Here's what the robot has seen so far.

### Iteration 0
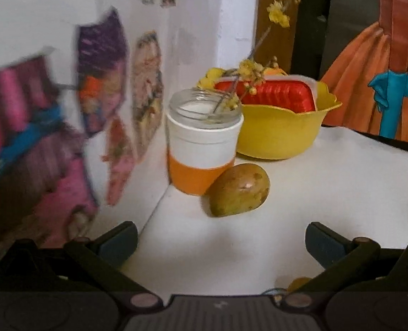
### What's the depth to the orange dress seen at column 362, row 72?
approx. 61.6 cm

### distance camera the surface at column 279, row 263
approx. 23.0 cm

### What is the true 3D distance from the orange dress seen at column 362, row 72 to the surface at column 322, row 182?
approx. 48.8 cm


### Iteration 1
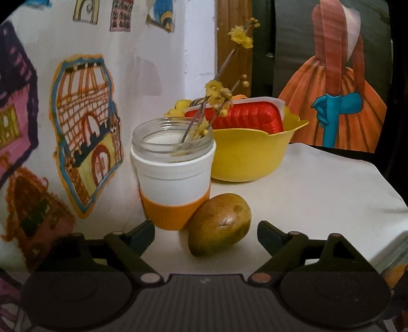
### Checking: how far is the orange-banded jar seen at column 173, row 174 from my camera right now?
approx. 16.1 cm

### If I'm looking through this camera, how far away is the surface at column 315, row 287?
approx. 4.8 cm


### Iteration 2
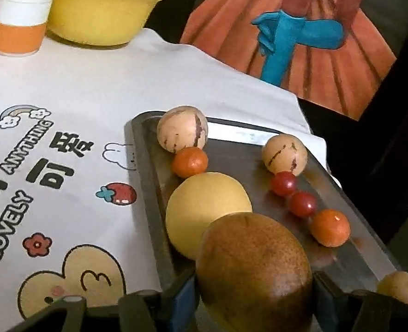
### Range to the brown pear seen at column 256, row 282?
approx. 12.2 cm

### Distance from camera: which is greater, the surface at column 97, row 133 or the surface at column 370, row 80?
the surface at column 370, row 80

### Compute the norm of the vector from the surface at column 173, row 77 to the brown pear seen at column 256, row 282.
approx. 41.1 cm

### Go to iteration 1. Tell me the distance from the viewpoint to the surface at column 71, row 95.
approx. 8.0 cm

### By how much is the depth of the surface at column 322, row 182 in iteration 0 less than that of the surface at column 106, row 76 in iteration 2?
8.0 cm


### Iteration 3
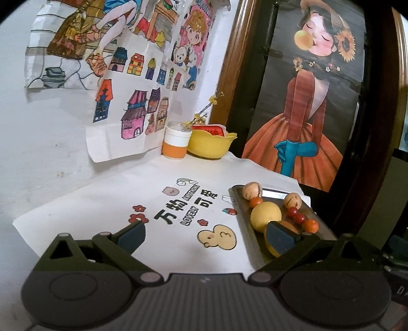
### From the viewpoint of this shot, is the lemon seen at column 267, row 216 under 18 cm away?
no

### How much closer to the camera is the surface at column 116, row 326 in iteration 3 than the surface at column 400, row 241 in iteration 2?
79.9 cm

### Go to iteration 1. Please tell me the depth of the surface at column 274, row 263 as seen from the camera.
approx. 6.8 cm

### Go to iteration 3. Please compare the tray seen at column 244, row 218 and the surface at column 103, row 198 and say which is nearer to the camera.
the surface at column 103, row 198

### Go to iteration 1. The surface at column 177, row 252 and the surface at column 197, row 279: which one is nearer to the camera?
the surface at column 197, row 279

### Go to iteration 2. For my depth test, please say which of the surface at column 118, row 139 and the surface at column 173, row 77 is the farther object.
the surface at column 173, row 77

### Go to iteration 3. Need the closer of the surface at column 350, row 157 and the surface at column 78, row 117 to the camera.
the surface at column 78, row 117

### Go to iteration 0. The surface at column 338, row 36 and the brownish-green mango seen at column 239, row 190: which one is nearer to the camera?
the brownish-green mango seen at column 239, row 190

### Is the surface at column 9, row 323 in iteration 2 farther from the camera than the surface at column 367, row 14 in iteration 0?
no

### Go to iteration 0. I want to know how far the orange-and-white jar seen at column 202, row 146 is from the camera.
approx. 27.1 cm

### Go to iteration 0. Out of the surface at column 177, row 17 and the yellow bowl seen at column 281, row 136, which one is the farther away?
the yellow bowl seen at column 281, row 136

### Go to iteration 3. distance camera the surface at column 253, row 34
approx. 75.5 cm

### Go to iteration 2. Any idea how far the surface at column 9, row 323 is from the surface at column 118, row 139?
approx. 20.1 cm

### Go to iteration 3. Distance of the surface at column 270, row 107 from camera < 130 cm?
yes

